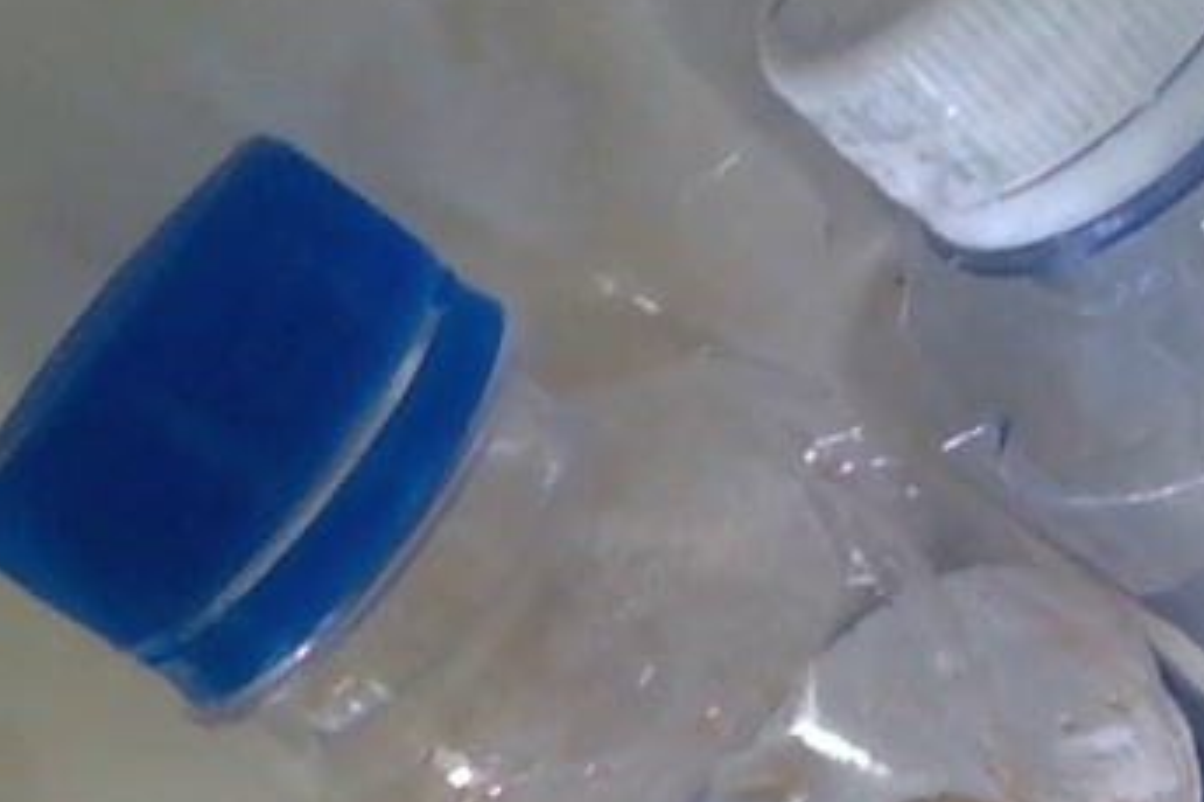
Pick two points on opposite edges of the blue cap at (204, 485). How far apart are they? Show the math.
Real span ≈ 2.8 cm
Edges: (98, 633), (395, 221)
Span in the image = √((395 − 98)² + (633 − 221)²) = 508 px
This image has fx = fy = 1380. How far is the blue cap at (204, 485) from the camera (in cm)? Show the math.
Depth = focal length × real span ÷ span in the image = 1380 × 2.8 ÷ 508 = 7.6 cm
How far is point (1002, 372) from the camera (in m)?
0.096
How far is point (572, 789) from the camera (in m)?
0.082
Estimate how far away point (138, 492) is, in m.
0.070
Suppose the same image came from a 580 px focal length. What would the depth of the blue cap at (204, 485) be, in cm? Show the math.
Depth = focal length × real span ÷ span in the image = 580 × 2.8 ÷ 508 = 3.2 cm
